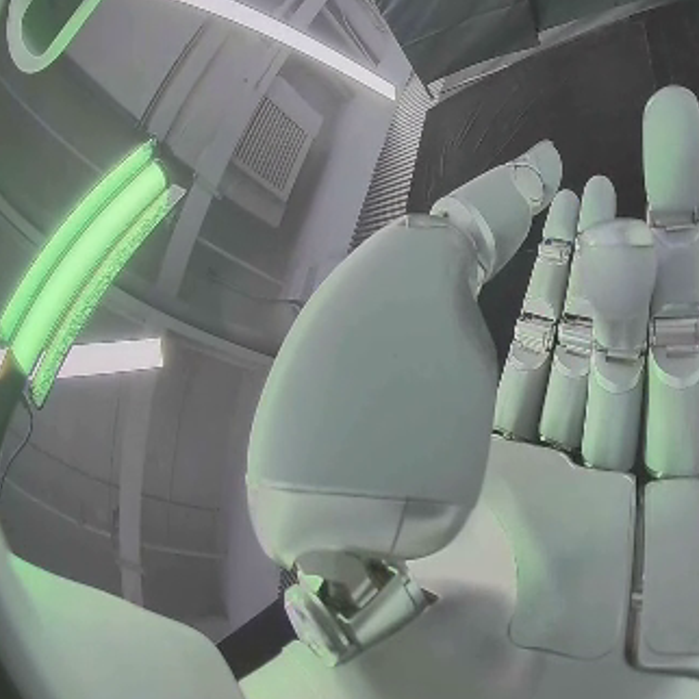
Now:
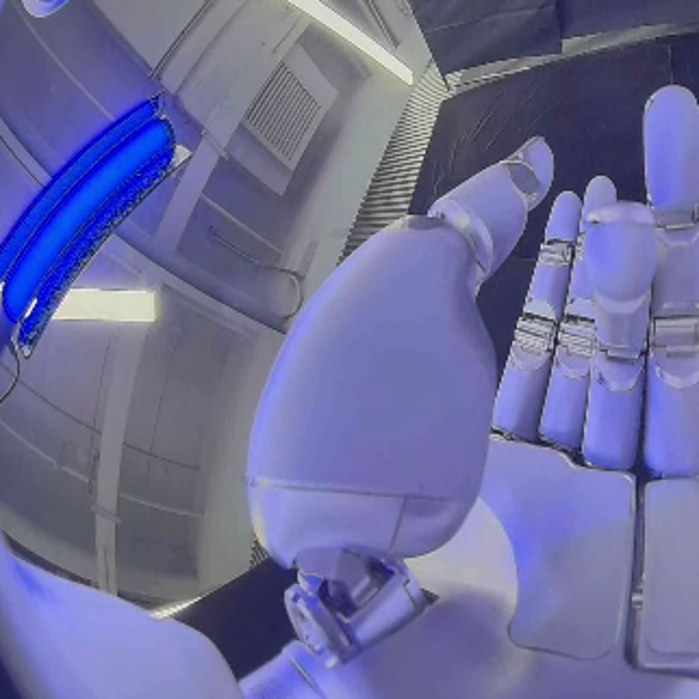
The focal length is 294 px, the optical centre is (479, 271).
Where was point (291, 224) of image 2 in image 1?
[290, 254]
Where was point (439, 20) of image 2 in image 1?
[416, 32]
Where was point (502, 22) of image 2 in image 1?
[478, 24]
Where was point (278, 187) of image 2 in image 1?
[273, 219]
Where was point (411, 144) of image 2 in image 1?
[400, 158]
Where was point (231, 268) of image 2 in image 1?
[233, 305]
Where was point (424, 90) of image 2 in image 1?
[408, 102]
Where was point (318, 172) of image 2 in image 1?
[311, 199]
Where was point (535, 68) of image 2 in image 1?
[514, 64]
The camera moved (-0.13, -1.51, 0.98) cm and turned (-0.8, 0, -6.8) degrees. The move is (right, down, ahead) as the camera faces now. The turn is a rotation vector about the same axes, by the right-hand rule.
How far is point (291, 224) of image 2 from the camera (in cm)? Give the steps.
Same point in image 1: (290, 254)
Lens distortion: too large to triangulate
Estimated depth ≈ 157.0 cm
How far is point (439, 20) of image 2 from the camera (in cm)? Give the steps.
Same point in image 1: (416, 32)
Lens distortion: too large to triangulate
Estimated depth ≈ 104.4 cm
